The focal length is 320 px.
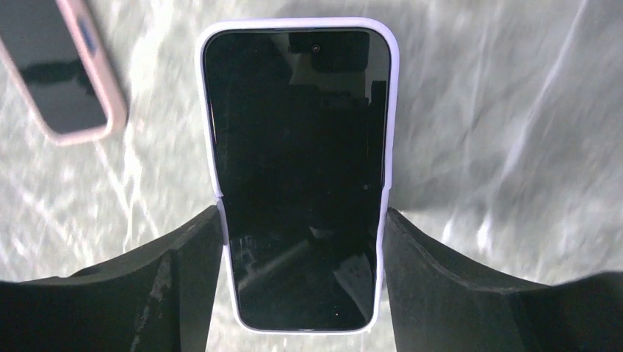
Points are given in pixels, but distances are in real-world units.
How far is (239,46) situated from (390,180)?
7.8 cm

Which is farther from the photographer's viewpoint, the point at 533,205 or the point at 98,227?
the point at 98,227

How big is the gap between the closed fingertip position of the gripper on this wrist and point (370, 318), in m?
0.07

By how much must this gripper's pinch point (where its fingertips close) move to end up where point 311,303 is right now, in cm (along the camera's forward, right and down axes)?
(0.8, 0.3, 4.5)

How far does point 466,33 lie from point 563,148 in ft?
0.19

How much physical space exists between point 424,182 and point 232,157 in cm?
8.6

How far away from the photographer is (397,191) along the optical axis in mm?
153

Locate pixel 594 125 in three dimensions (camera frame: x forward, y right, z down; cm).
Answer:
(11.6, 10.2, -1.8)

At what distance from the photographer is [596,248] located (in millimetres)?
131

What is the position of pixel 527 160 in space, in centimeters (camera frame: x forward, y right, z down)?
(12.8, 8.5, -0.5)

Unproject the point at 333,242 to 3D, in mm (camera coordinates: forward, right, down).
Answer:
(144, 7, 31)

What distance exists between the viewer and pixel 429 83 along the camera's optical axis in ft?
0.43

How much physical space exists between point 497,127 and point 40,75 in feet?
0.85

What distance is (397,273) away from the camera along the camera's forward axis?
117 mm

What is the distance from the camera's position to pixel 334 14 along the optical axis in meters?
0.13

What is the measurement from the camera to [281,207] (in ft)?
0.45

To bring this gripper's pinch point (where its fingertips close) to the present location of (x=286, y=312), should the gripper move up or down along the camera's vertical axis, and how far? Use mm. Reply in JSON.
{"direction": "down", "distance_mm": 51}

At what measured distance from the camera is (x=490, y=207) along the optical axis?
0.14m

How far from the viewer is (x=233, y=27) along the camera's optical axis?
0.11m

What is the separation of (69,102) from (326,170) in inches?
7.01

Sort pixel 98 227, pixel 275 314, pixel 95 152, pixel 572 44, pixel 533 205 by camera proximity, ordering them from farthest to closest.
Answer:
1. pixel 98 227
2. pixel 95 152
3. pixel 275 314
4. pixel 533 205
5. pixel 572 44

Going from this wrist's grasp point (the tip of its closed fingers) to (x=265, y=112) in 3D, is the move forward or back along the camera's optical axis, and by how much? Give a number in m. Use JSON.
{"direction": "back", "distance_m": 0.026}

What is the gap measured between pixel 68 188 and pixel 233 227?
0.20 meters

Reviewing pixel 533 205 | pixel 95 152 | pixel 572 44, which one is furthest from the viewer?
pixel 95 152

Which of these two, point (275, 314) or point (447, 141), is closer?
point (447, 141)

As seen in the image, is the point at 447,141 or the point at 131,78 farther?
the point at 131,78

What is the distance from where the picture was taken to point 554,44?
4.36 inches
